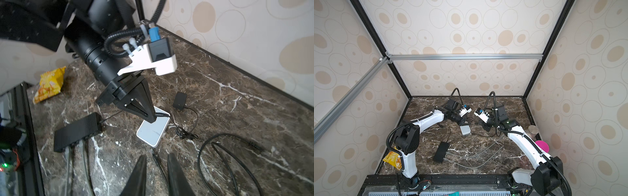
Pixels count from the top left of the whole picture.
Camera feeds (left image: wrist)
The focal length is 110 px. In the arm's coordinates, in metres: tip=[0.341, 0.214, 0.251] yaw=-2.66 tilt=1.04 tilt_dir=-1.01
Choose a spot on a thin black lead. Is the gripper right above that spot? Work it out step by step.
Thin black lead: at (159, 167)
Where the gripper would land: (168, 168)
Gap right in the picture ≈ -0.022 m
Gap up in the picture ≈ 0.001 m
Picture right, in the arm's axes = (cos(yaw), sin(yaw)) = (cos(-2.66), sin(-2.66)) = (-0.886, -0.463)
Picture up, in the arm's axes = (-sin(yaw), cos(yaw)) = (0.463, -0.886)
Move = gap right · picture right + gap up · picture up = -0.022 · (-0.886, -0.463) + 0.001 · (0.463, -0.886) = (0.020, 0.009) m
Goal = tip + move = (0.341, 0.214) + (0.020, 0.009) = (0.361, 0.223) m
Distance to move = √(0.020² + 0.009²) = 0.022 m
Lined up (within 0.02 m)? 0.022 ≥ 0.02, so no
